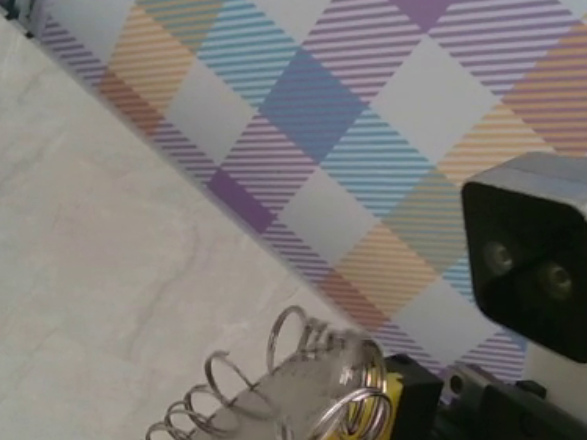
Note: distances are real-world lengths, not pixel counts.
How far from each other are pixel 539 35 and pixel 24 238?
0.457 m

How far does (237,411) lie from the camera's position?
16.6cm

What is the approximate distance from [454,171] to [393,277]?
14.5 cm

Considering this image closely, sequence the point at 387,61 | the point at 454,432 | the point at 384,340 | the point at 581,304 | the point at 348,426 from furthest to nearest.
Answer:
the point at 384,340
the point at 387,61
the point at 454,432
the point at 348,426
the point at 581,304

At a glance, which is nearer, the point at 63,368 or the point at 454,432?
the point at 454,432

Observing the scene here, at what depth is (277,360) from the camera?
1.833ft

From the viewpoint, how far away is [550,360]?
16.8 centimetres

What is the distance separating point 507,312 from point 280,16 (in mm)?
510

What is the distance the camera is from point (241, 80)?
0.660m

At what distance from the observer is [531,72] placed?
1.768 ft

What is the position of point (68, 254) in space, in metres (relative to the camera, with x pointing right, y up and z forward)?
(-0.189, -0.029, 0.512)

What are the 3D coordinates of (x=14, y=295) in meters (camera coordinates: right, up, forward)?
(-0.213, -0.058, 0.463)

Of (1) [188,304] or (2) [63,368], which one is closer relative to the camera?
(2) [63,368]

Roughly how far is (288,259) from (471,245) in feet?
1.900

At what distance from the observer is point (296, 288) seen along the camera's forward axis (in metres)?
0.637

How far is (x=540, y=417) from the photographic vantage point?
0.152 meters

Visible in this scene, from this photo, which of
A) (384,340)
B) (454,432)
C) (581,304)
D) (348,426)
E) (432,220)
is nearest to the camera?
(581,304)

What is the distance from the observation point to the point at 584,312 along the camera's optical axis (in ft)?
0.444

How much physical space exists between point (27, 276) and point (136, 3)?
0.337 metres

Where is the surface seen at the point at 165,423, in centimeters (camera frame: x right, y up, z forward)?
(-9.4, -14.9, 43.8)

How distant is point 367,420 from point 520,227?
0.062 meters

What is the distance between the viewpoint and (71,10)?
0.710 metres

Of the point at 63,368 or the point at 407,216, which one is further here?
the point at 407,216
